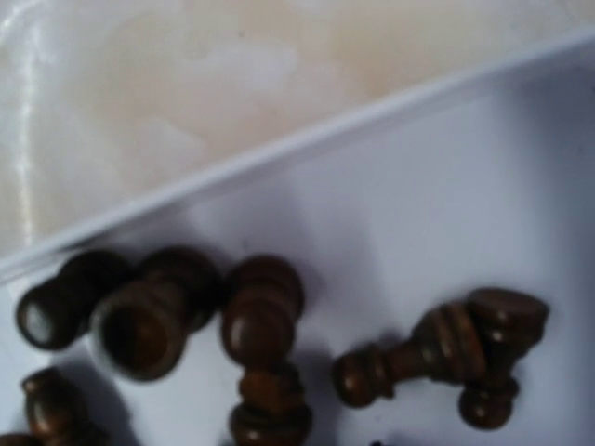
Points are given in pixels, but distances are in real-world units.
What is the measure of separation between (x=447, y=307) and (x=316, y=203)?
31mm

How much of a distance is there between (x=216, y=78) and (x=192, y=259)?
35 mm

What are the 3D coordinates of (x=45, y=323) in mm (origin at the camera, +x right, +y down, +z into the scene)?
(-37, 15, 66)

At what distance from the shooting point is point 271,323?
0.237 feet

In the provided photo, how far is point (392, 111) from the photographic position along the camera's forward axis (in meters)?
0.09

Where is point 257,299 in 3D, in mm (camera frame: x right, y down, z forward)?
(-6, 12, 74)

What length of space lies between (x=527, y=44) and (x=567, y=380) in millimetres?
73

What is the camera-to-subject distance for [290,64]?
8.9 cm

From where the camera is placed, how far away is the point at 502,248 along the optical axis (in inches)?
3.58

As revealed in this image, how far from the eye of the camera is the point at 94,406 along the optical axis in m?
0.09

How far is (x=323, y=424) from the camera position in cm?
9.3

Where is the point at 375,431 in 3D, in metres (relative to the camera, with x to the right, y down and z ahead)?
(0.017, 0.043, 0.093)

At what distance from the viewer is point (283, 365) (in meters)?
0.08

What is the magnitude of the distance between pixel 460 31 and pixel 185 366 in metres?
0.09

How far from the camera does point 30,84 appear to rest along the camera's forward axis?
0.286 ft

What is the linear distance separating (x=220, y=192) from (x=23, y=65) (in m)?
0.05

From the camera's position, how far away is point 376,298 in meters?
0.09

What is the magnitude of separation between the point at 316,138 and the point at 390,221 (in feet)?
0.07
